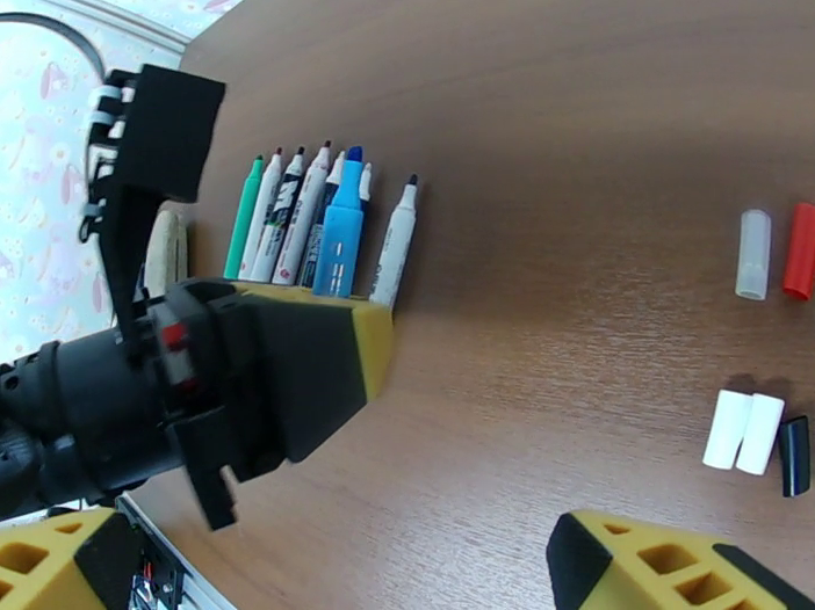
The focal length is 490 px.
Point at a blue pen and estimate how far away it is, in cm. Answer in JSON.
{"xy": [336, 266], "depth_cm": 32.0}
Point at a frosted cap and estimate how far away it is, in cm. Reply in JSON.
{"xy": [755, 222], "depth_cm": 14.9}
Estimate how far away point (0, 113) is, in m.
0.576
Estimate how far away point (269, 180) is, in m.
0.403
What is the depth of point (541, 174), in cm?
24.3
